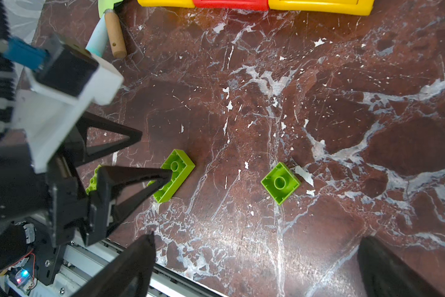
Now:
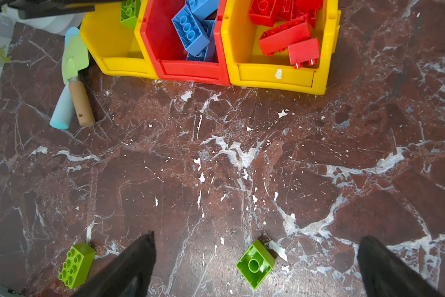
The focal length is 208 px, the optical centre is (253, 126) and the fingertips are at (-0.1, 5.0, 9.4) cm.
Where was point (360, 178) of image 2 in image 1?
[400, 105]
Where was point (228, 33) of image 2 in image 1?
out of view
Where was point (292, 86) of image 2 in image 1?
[335, 6]
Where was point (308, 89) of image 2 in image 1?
[353, 7]
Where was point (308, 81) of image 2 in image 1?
out of view
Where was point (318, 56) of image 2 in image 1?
out of view
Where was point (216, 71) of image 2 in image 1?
out of view
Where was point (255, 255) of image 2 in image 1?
[282, 173]
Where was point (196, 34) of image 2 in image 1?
out of view
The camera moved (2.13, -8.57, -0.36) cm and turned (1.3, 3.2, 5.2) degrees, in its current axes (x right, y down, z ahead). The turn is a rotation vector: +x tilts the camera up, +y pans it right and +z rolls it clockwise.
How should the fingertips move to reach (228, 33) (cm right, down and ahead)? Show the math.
Match in image 1: out of view, so can't triangulate
Depth ~ 23.2 cm
Right of the camera ~ -2.7 cm
Down from the camera ~ -9.7 cm
Offset = (right, down, depth) - fingertips = (-2.7, -9.7, 23.2) - (-0.1, 5.0, 9.4) = (-2.6, -14.7, 13.8) cm
Between the fingers? no
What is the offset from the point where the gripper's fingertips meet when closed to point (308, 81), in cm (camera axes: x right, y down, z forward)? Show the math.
Match in image 1: out of view, so can't triangulate
Depth ~ 23.7 cm
Right of the camera ~ 6.3 cm
Down from the camera ~ -4.8 cm
Offset = (right, down, depth) - fingertips = (6.3, -4.8, 23.7) - (-0.1, 5.0, 9.4) = (6.4, -9.8, 14.3) cm
Between the fingers? no
